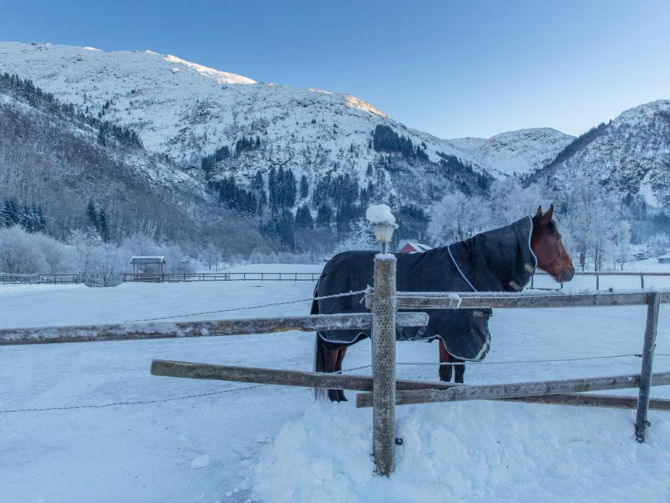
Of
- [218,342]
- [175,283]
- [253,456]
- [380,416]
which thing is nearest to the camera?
[380,416]

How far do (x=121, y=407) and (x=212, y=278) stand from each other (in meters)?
37.0

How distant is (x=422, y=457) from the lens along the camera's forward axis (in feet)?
8.20

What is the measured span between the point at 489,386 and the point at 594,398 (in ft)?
3.28

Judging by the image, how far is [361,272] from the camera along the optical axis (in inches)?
146

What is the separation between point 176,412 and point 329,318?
2479 millimetres

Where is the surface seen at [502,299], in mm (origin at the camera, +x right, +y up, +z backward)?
(1242, -353, -2664)

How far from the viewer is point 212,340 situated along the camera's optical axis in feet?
25.7

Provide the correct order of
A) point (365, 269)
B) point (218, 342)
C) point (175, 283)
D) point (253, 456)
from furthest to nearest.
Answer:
point (175, 283) → point (218, 342) → point (365, 269) → point (253, 456)

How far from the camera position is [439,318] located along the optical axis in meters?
3.23

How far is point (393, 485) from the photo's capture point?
2351 mm

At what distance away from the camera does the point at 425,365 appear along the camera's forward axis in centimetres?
565

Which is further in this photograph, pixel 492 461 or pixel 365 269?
pixel 365 269

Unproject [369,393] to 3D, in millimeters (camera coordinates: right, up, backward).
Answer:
(250, -1000, -2583)

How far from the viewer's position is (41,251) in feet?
132

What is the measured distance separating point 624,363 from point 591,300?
4.25 metres

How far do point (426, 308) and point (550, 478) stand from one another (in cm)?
140

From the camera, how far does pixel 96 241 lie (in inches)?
1876

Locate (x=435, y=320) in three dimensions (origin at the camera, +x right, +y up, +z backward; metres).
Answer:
(0.90, -0.62, -3.24)

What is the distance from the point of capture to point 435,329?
325cm

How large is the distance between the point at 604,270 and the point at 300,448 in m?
47.0

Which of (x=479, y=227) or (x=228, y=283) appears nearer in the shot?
(x=228, y=283)

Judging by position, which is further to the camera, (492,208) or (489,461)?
(492,208)
